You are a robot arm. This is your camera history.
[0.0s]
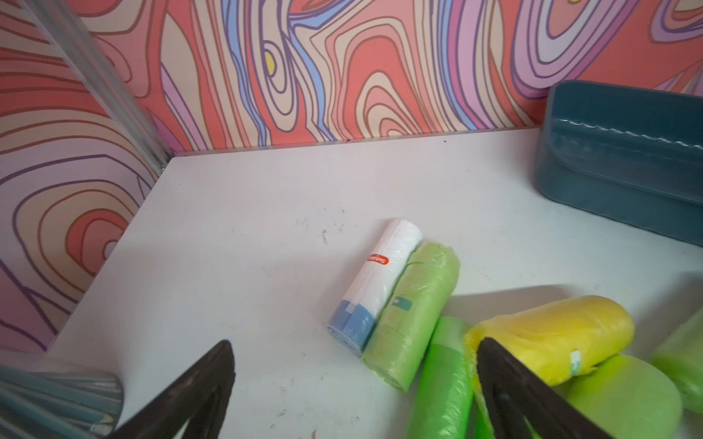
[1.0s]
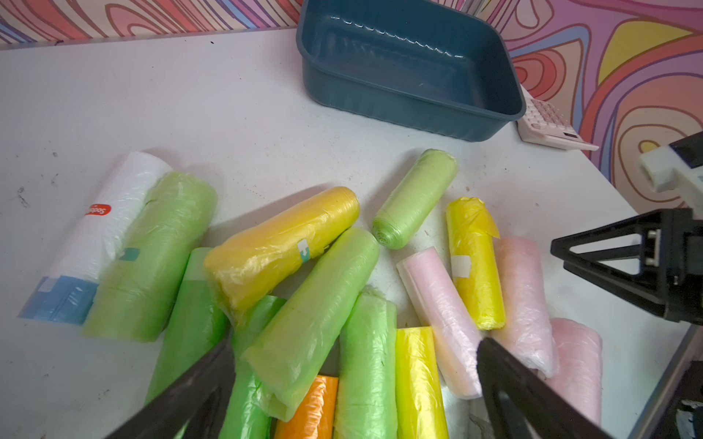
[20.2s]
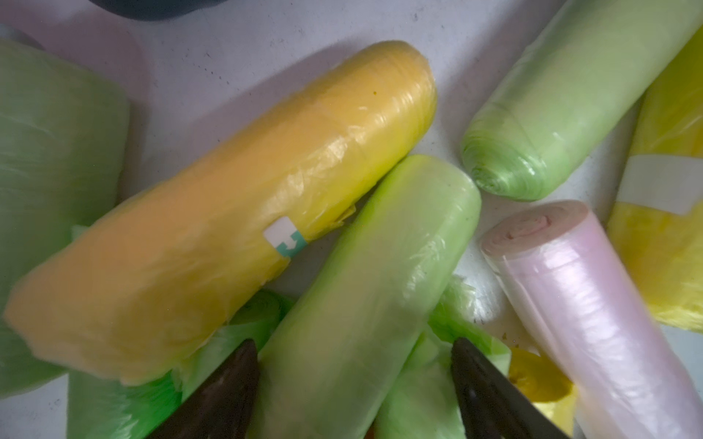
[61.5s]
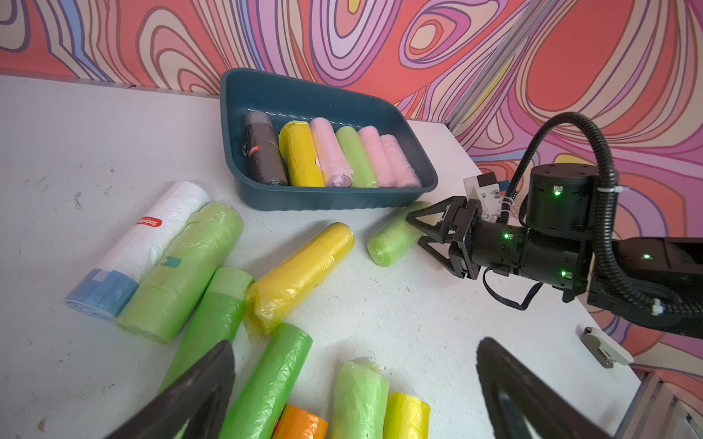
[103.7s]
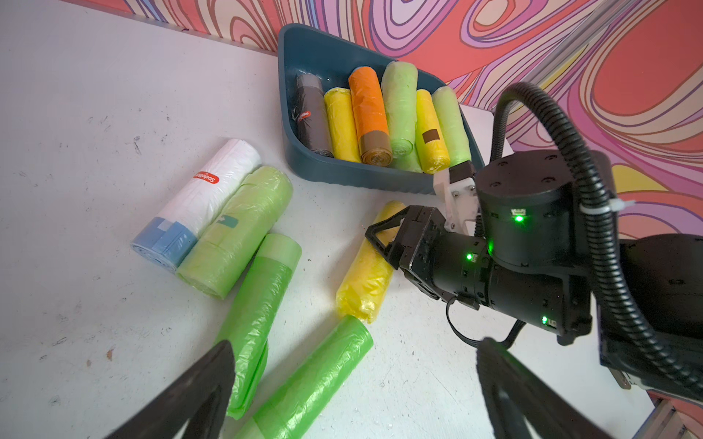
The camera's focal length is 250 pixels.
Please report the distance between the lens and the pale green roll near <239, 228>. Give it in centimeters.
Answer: 23.7
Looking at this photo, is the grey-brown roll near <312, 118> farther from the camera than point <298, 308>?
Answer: yep
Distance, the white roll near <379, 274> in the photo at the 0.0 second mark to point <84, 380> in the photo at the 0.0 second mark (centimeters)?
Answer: 28.1
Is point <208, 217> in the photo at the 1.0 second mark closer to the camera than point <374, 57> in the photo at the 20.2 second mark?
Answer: nope
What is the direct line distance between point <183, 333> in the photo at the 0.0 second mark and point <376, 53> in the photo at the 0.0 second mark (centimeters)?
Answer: 46.3
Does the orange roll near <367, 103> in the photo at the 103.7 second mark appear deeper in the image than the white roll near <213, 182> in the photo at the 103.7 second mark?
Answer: yep
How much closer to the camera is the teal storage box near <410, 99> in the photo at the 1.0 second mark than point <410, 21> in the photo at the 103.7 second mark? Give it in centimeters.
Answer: 14.6
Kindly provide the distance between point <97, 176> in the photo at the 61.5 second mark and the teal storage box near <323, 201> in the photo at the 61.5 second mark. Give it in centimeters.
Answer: 27.4
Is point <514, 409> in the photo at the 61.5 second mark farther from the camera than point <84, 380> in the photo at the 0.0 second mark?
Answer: nope
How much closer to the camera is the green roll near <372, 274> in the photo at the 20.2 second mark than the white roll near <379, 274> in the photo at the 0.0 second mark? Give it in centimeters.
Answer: 16.4
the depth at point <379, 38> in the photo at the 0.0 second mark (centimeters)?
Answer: 39.8
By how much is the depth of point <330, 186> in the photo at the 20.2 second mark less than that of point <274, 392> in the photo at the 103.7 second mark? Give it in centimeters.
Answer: 12.0
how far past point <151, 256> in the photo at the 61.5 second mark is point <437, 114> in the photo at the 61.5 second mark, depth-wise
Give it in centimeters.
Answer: 53.1
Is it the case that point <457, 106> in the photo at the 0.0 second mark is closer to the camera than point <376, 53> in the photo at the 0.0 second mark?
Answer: nope
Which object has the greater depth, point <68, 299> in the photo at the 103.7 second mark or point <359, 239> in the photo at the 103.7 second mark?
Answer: point <359, 239> in the photo at the 103.7 second mark
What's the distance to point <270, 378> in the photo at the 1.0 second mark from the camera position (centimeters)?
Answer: 16.4
